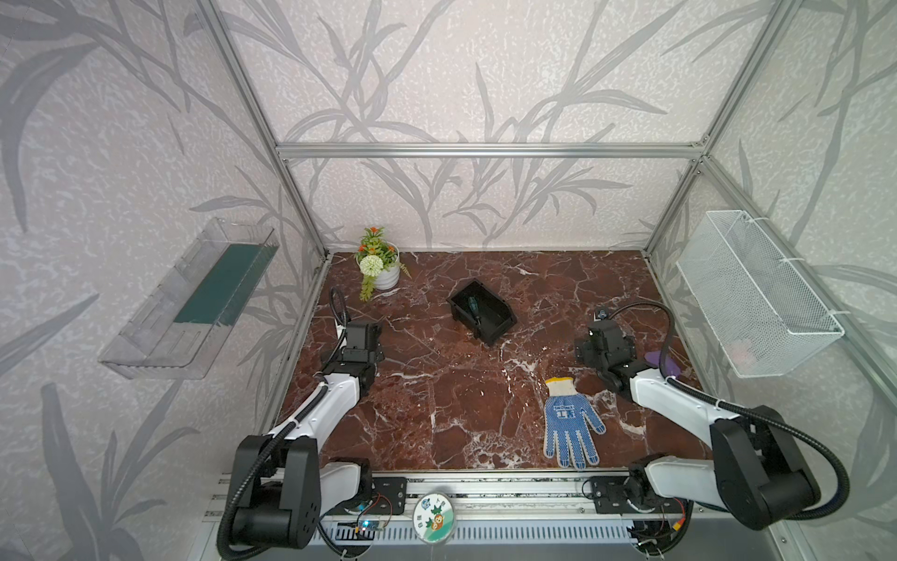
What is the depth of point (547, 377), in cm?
93.8
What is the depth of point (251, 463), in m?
0.420
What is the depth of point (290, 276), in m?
1.090
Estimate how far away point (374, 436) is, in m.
0.839
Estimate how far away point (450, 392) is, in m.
0.906
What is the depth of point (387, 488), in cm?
76.6
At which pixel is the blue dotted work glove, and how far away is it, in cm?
(568, 415), 86.1 cm
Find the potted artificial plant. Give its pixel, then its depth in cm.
(377, 259), 99.0 cm
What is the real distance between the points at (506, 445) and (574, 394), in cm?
22.0
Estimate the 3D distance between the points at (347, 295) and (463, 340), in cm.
41.6
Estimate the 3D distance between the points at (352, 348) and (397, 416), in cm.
27.7
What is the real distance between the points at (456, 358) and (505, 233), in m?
0.491
